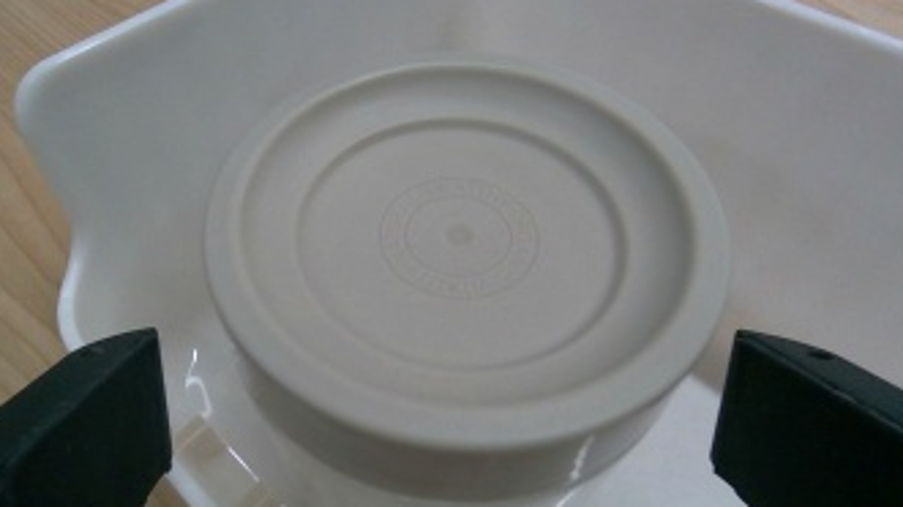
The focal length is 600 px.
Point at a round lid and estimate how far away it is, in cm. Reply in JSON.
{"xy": [470, 249], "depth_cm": 9.4}
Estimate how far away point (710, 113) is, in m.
0.141
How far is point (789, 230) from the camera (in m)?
0.142
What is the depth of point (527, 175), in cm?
10.2
